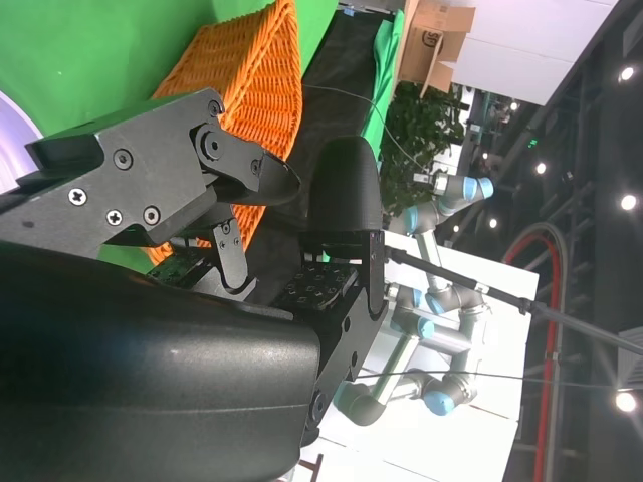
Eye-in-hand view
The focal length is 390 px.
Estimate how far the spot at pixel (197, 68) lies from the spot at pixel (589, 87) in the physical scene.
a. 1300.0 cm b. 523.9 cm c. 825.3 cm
b.
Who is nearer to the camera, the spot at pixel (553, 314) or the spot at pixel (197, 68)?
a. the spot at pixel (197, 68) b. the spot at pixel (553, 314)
a.
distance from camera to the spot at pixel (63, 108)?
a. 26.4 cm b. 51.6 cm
a.
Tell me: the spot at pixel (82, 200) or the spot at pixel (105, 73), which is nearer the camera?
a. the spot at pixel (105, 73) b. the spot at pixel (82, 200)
b.
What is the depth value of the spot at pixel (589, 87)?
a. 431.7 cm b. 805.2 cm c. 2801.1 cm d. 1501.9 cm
a.
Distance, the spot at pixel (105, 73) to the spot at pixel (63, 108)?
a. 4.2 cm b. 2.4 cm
a.
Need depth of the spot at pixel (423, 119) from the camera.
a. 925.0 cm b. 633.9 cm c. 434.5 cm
c.
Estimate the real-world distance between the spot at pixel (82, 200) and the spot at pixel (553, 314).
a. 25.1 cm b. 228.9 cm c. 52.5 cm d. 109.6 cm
d.
